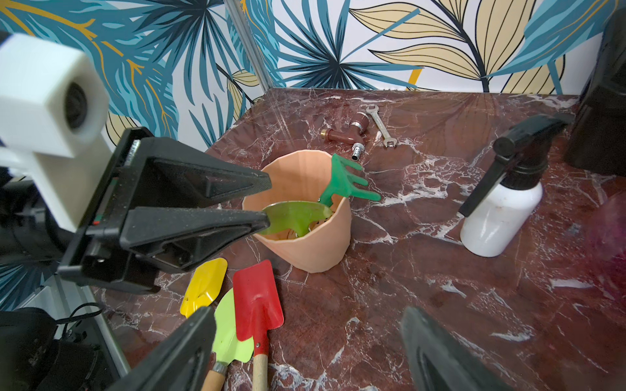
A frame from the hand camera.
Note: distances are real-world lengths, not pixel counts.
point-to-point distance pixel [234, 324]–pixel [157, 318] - 15.5 centimetres.
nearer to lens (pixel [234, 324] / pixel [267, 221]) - Pixel [267, 221].
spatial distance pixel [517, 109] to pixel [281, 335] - 53.8 centimetres.
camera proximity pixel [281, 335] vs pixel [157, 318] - Pixel [281, 335].
